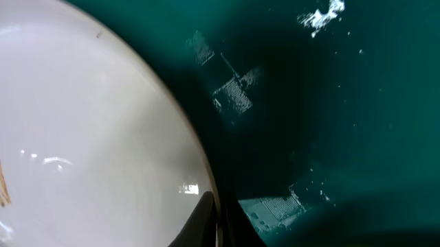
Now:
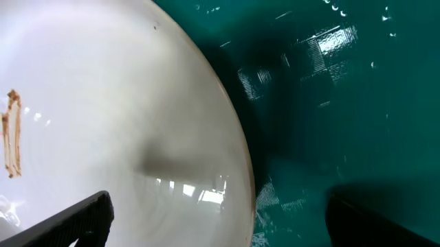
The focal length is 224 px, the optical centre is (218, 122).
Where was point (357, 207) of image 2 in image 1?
on the gripper
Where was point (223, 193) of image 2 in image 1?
moved
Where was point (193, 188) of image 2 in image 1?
moved
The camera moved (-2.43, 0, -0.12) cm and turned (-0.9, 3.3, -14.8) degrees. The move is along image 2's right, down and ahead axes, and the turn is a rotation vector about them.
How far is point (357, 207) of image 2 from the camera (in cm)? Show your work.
Match in image 1: it moves with the camera, so can't triangulate
Depth ≈ 7.6 cm
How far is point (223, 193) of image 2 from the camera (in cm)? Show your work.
Match in image 1: it moved, so can't triangulate
Depth ≈ 10.6 cm
